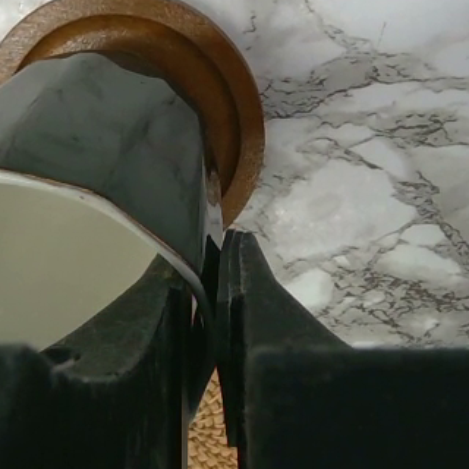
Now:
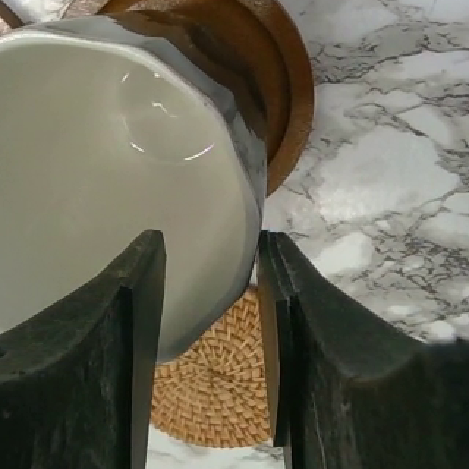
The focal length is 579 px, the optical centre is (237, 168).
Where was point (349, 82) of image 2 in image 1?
[299, 117]
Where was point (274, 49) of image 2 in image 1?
[220, 86]
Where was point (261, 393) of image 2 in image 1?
[224, 440]
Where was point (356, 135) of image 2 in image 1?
[310, 170]
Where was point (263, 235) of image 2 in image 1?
on the gripper
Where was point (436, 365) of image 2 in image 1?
on the gripper
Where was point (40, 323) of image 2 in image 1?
on the gripper
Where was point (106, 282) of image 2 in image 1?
on the gripper
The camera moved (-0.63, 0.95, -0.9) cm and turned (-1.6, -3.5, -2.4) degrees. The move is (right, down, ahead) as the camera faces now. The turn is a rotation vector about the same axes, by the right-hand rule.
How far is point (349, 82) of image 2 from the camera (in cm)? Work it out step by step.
In image 1: (299, 117)
Lens distortion: small
Corrected for the turn = (299, 117) rotated by (1.6, 3.5, 2.4) degrees = (338, 104)
Parallax in y = 104 - 82 = 22 px
Pixels from centre = 104 - 168 = -64 px
Depth = (focal length * move down - pixels from centre * move ahead) / parallax = (579 * 0.95 - (-64) * (-0.9)) / 22 = (550.05 - 57.6) / 22 = 492.45 / 22 = 22.4 cm
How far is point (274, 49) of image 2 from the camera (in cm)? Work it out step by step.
In image 1: (220, 86)
Lens distortion: small
Corrected for the turn = (220, 86) rotated by (1.6, 3.5, 2.4) degrees = (259, 70)
Parallax in y = 70 - 49 = 21 px
Pixels from centre = 70 - 168 = -98 px
Depth = (focal length * move down - pixels from centre * move ahead) / parallax = (579 * 0.95 - (-98) * (-0.9)) / 21 = (550.05 - 88.2) / 21 = 461.85 / 21 = 22.0 cm
